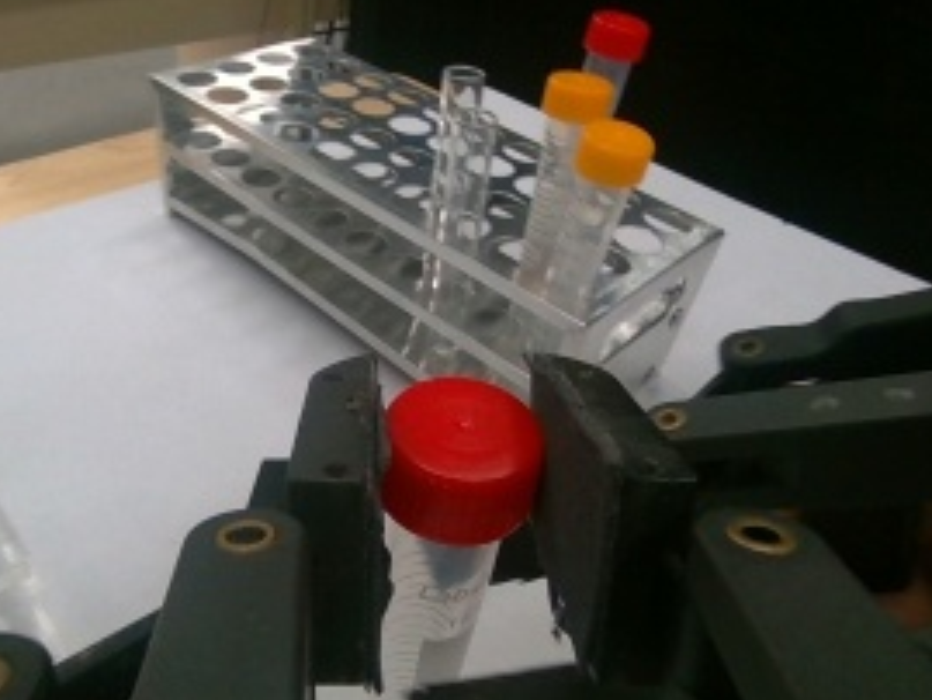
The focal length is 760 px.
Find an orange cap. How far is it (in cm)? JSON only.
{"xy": [614, 150], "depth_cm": 20.7}
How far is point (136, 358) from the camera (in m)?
0.314
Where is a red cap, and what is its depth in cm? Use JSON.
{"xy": [462, 476], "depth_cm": 8.7}
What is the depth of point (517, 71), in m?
1.217
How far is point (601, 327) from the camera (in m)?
0.245
